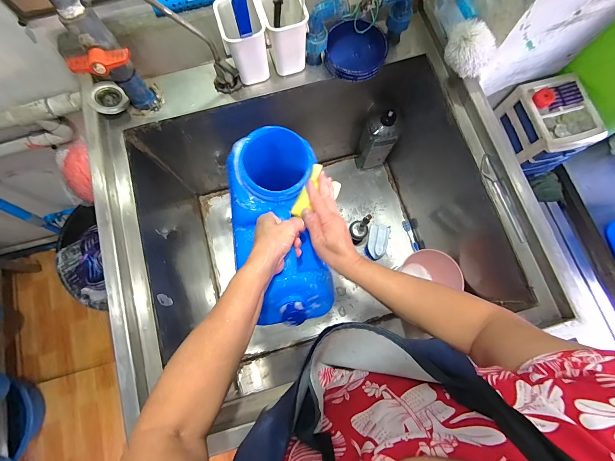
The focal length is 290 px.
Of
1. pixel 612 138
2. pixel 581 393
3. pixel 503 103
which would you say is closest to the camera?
pixel 581 393

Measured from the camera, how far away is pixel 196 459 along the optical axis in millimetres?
263

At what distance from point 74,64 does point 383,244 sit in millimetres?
741

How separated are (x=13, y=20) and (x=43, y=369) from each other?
51.58 inches

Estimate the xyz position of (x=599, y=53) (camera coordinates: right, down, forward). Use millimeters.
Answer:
(639, -387, 641)

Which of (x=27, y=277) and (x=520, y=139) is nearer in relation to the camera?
(x=520, y=139)

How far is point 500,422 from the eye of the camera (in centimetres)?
19.9

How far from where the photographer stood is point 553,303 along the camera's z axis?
473 mm

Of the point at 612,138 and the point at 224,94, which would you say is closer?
the point at 224,94

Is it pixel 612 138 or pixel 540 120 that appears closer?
pixel 540 120

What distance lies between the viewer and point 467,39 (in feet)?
1.550

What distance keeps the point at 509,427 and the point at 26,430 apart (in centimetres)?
156.3

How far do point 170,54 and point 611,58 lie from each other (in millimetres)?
922

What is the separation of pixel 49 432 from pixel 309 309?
144.6cm

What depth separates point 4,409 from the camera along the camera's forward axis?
103.8cm

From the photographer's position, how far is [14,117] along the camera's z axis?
2.069 feet

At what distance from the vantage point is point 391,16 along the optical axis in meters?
0.532

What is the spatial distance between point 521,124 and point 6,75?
107.7cm

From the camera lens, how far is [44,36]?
0.532 m

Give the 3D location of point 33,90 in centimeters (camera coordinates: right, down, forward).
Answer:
(-57.8, -29.5, 61.6)

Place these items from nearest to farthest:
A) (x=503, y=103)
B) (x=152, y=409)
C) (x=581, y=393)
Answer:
1. (x=581, y=393)
2. (x=152, y=409)
3. (x=503, y=103)

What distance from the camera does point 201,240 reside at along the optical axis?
2.850 feet

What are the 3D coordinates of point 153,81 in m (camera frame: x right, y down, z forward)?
(-0.301, -0.290, 0.571)
